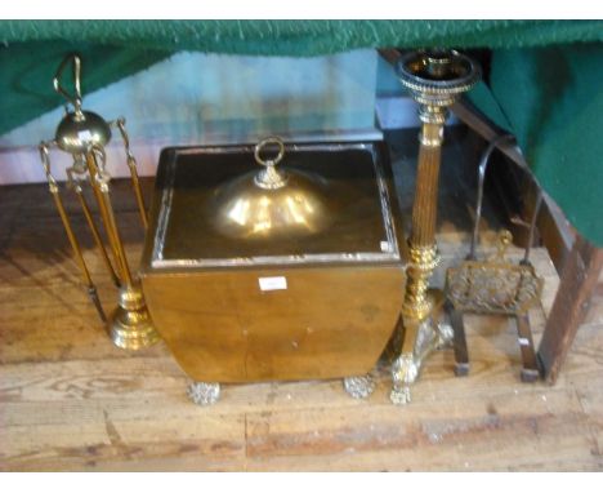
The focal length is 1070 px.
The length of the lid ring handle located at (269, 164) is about 0.08 m.
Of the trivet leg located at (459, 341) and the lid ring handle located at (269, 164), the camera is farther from the trivet leg.
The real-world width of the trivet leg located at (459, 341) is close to 0.02 m.
